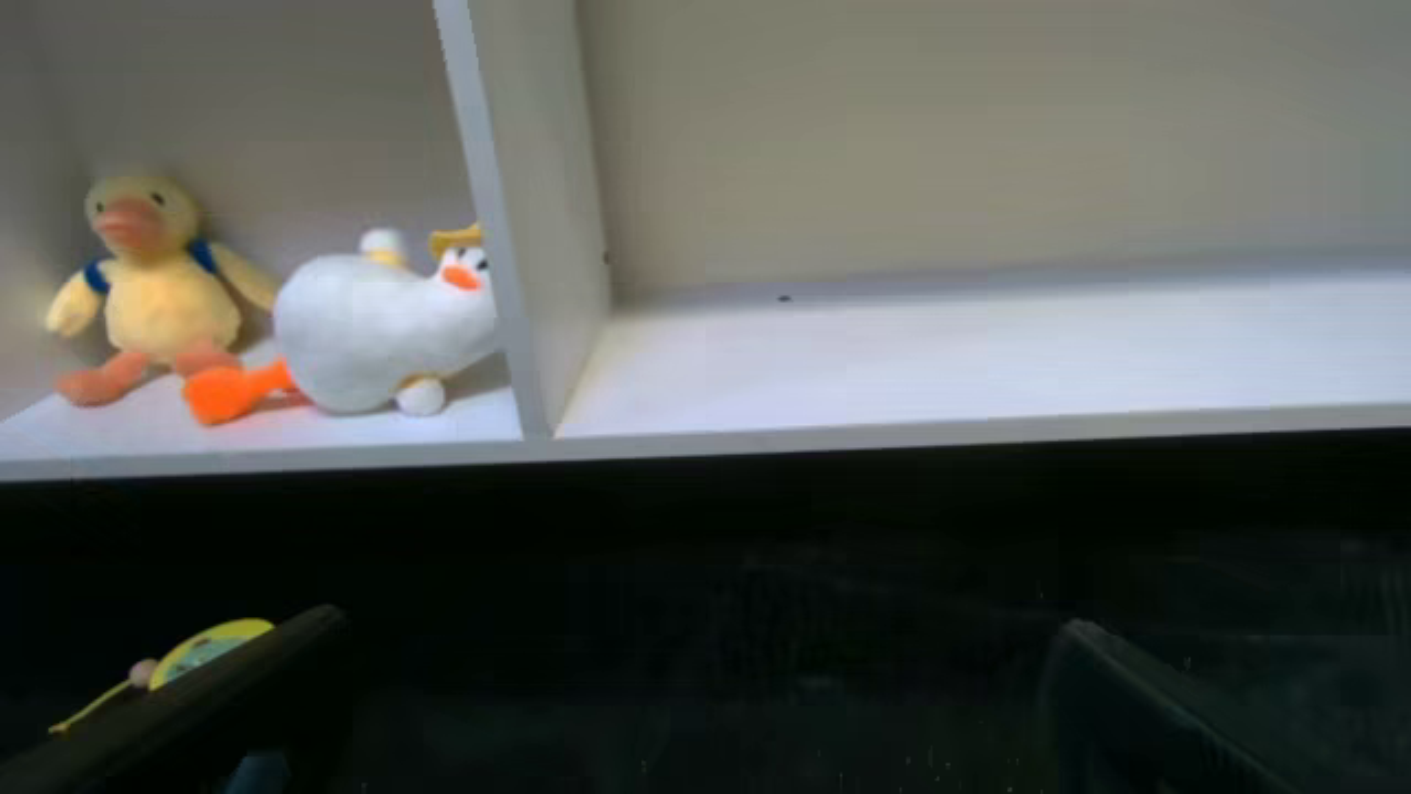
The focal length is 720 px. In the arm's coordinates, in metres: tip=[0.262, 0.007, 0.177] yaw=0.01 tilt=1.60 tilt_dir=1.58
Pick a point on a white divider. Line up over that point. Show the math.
White divider: pixel (519, 221)
Spot straight below the gripper: below the image
Gap right in the image ≈ -0.079 m
Gap up in the image ≈ 0.222 m
Image right, in the arm's axes = (cos(yaw), sin(yaw)) = (cos(0.01), sin(0.01)) = (1.000, 0.010)
Image up, in the arm's axes = (-sin(yaw), cos(yaw)) = (-0.010, 1.000)
Move = gap right * image right + gap up * image up = -0.079 * (1.000, 0.010) + 0.222 * (-0.010, 1.000) = (-0.081, 0.221) m
Target = tip + move = (0.262, 0.007) + (-0.081, 0.221) = (0.181, 0.228) m
Distance to move = sqrt((-0.081)^2 + 0.221^2) = 0.235 m
Lined up to begin with (within 0.02 m)? 0.235 >= 0.02, so no
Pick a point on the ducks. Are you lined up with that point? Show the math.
Ducks: pixel (378, 331)
Spot straight below the gripper: below the image
Gap right in the image ≈ -0.156 m
Gap up in the image ≈ 0.228 m
Image right, in the arm's axes = (cos(yaw), sin(yaw)) = (cos(0.01), sin(0.01)) = (1.000, 0.010)
Image up, in the arm's axes = (-sin(yaw), cos(yaw)) = (-0.010, 1.000)
Move = gap right * image right + gap up * image up = -0.156 * (1.000, 0.010) + 0.228 * (-0.010, 1.000) = (-0.158, 0.226) m
Target = tip + move = (0.262, 0.007) + (-0.158, 0.226) = (0.104, 0.233) m
Distance to move = sqrt((-0.158)^2 + 0.226^2) = 0.276 m
Lined up (within 0.02 m)? 0.276 >= 0.02, so no
